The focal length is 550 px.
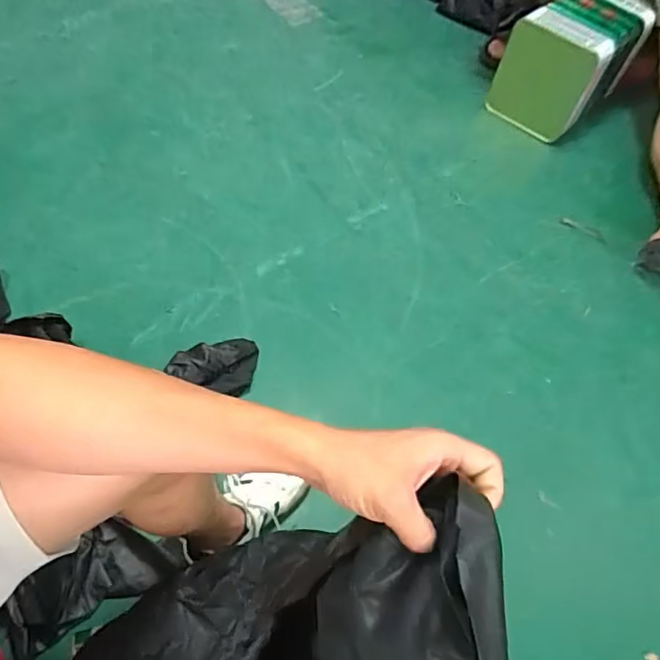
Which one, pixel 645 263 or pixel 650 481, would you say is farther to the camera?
pixel 645 263

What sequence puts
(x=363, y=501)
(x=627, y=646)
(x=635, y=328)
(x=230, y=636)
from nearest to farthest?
(x=363, y=501) → (x=230, y=636) → (x=627, y=646) → (x=635, y=328)

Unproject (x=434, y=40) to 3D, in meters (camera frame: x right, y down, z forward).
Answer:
(0.307, -0.869, 1.895)

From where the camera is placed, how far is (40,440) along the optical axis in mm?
357

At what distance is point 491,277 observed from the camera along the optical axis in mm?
1320

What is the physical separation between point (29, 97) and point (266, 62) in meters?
0.644

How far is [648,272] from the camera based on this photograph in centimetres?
138.2

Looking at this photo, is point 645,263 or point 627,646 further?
point 645,263

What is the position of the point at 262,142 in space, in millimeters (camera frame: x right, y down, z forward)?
(-180, -457, 1466)

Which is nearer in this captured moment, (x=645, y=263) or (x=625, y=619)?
(x=625, y=619)

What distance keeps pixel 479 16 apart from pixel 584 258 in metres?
0.981

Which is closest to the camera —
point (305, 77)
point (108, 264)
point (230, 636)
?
point (230, 636)

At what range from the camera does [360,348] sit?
1.146 metres

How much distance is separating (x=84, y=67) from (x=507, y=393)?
1359 millimetres

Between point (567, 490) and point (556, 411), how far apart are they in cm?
16.7

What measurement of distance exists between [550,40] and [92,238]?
1.209 meters

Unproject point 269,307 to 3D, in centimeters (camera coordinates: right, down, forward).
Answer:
(-13.4, -3.9, 118.0)

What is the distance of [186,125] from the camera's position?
1.439 m

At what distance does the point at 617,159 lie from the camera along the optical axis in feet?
5.158

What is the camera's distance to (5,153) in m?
1.313

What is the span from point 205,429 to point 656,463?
1023mm

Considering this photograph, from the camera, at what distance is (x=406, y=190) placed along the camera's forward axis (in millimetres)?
1446

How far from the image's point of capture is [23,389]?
0.351 meters
